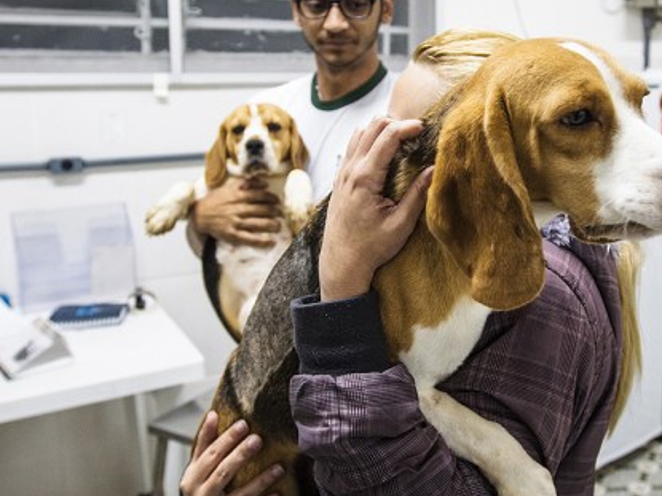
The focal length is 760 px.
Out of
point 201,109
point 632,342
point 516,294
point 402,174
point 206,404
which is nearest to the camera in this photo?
point 516,294

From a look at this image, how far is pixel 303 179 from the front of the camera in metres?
1.90

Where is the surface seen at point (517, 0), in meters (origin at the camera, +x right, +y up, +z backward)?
(0.91, 1.21, -3.75)

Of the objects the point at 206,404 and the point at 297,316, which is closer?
the point at 297,316

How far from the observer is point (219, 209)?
2.00 m

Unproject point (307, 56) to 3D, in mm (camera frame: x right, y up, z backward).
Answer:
(-108, 860, -3391)

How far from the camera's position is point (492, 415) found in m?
0.96

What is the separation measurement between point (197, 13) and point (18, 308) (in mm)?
1391

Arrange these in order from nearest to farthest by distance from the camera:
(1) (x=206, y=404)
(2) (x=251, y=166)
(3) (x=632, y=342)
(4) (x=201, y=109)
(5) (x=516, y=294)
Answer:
(5) (x=516, y=294) → (3) (x=632, y=342) → (2) (x=251, y=166) → (1) (x=206, y=404) → (4) (x=201, y=109)

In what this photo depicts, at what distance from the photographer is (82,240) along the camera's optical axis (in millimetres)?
2853

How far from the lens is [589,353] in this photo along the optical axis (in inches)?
39.2

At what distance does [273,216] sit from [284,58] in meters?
1.54

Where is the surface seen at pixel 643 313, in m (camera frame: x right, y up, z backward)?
(1.36, -0.28, -3.33)

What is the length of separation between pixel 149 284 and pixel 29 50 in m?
1.00

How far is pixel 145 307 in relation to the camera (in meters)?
2.72

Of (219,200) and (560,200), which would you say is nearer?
(560,200)

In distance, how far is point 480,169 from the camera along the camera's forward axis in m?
0.76

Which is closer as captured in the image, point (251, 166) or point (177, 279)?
point (251, 166)

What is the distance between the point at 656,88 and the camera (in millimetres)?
3245

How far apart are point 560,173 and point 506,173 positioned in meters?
0.07

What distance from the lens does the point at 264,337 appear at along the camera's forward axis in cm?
113

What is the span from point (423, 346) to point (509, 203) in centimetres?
25

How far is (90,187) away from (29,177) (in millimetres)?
222
